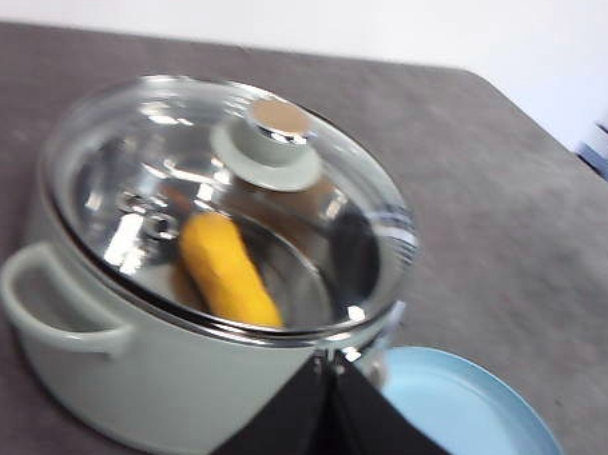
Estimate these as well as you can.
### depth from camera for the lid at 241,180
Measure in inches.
15.2 inches

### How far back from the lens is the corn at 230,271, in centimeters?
41.9 centimeters

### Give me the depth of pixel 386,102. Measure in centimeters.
93.5 centimeters

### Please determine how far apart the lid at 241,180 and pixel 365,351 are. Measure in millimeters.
132 millimeters

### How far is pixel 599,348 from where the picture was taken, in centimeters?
63.7 centimeters

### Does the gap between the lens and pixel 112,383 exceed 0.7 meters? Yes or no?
no

